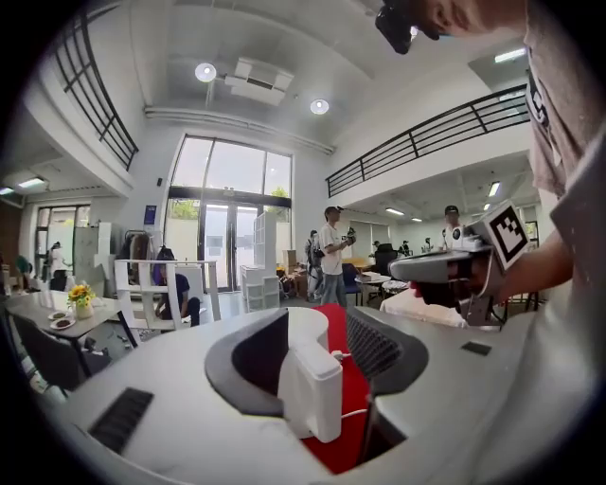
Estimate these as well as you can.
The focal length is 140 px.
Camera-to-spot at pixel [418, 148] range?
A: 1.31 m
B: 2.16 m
B
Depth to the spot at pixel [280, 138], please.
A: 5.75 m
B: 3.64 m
B
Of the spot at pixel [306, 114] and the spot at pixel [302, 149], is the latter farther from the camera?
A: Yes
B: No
A
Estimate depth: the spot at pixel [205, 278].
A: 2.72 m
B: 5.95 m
A
